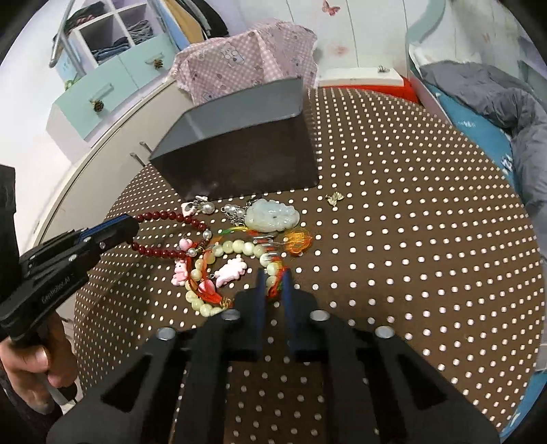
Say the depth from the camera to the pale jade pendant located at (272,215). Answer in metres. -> 0.16
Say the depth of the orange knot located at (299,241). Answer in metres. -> 0.14
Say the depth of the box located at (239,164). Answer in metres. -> 0.16
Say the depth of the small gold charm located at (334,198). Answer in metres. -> 0.16
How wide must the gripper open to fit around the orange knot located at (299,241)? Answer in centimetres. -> 2
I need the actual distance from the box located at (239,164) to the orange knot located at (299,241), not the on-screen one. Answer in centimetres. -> 8
